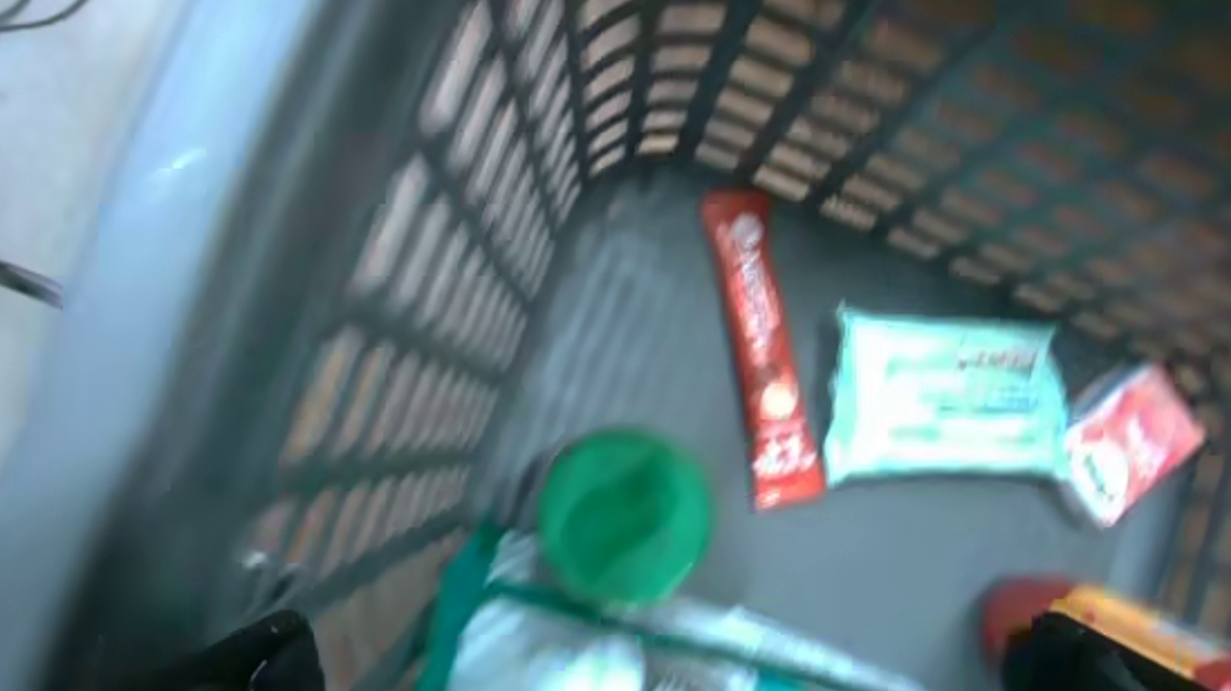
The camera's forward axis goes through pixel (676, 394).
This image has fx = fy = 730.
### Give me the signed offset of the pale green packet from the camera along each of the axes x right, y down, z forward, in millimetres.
(135, 0, 357)

